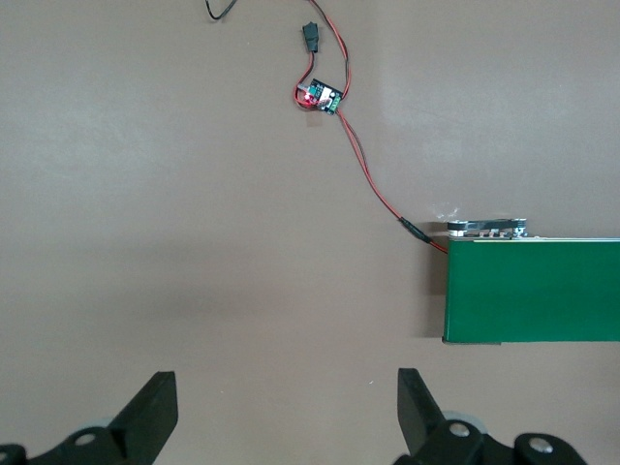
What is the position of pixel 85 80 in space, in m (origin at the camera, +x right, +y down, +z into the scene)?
(-0.339, -0.233, 0.555)

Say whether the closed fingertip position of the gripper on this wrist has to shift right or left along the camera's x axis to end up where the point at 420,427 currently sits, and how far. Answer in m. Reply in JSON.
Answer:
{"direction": "right", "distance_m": 0.044}

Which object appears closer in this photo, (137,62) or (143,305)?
(137,62)

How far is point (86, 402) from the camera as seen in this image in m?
0.634

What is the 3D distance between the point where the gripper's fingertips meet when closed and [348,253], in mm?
434

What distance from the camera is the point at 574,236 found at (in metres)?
0.583

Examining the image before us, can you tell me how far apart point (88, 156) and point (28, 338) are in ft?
1.056

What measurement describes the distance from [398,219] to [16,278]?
24.36 inches

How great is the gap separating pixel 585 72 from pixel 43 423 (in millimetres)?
1034

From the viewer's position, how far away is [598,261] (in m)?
0.518

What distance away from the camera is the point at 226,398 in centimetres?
63.1

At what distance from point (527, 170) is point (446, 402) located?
39.7cm

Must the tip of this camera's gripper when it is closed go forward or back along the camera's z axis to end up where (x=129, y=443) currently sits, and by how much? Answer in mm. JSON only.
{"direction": "back", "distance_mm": 51}

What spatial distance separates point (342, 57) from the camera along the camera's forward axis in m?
0.547

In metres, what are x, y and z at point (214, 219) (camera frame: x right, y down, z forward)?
(-0.153, -0.027, 0.585)

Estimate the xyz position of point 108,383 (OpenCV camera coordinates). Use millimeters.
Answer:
(-345, 247, 628)

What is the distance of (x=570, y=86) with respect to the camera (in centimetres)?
54.9

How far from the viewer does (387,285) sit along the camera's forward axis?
1.963 feet

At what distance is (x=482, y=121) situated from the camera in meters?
0.558

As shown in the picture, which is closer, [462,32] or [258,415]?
[462,32]

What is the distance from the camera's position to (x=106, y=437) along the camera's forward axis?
105 millimetres

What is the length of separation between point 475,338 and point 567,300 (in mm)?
139

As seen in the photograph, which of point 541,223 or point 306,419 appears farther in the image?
point 306,419

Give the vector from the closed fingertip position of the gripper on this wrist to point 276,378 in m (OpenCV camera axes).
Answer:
(-0.050, 0.174, 0.460)

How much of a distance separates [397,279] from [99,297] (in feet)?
1.585
